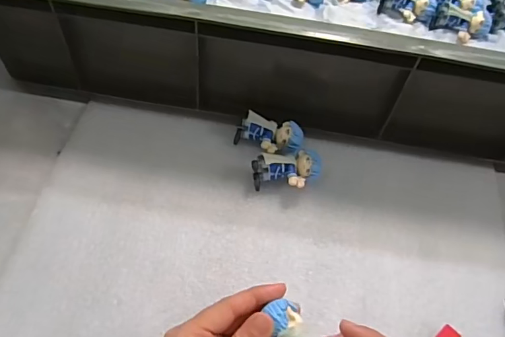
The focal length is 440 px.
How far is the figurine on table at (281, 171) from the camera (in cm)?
39.6
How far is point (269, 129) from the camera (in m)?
0.407
